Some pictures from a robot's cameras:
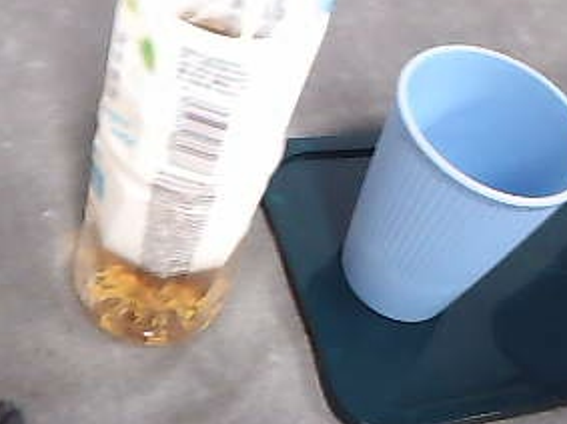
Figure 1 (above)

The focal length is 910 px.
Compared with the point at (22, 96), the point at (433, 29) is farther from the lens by 5 inches.
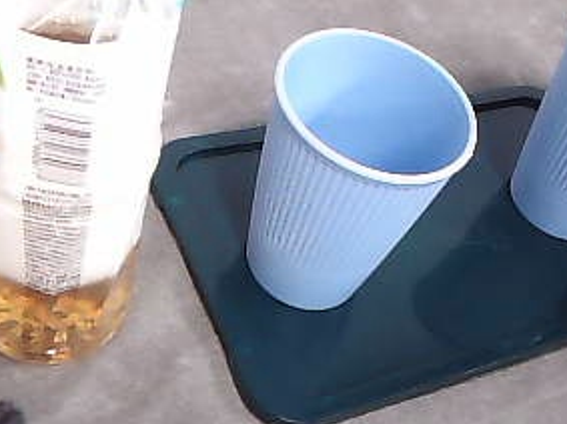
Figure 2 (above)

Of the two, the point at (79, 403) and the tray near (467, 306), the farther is the tray near (467, 306).
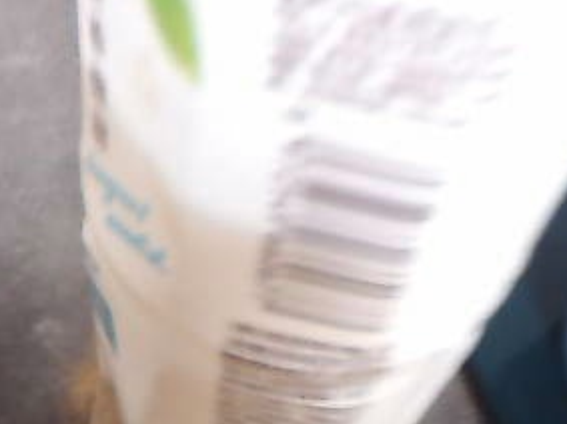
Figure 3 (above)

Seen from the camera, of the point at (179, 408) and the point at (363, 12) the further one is the point at (179, 408).
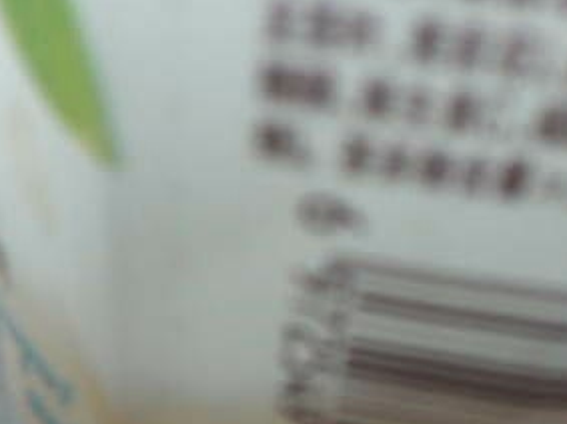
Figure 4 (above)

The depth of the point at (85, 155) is 2 inches.
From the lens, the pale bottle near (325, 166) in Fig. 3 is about 3 inches away.
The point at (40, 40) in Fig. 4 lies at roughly 2 inches from the camera.
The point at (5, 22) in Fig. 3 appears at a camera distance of 11 inches.
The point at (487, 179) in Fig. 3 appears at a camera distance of 4 inches.
